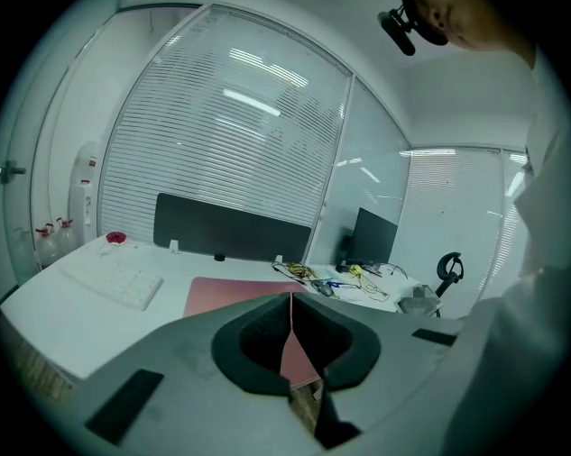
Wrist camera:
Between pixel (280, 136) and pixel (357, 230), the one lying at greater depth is pixel (357, 230).
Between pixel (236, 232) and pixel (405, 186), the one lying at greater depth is pixel (405, 186).
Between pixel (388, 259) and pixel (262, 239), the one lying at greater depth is pixel (388, 259).
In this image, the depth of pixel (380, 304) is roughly fifty-five centimetres.
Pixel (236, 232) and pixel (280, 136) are fifty-five centimetres apart.
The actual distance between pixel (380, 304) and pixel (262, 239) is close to sixty-nine centimetres.
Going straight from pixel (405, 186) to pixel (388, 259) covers ninety-seven centimetres.
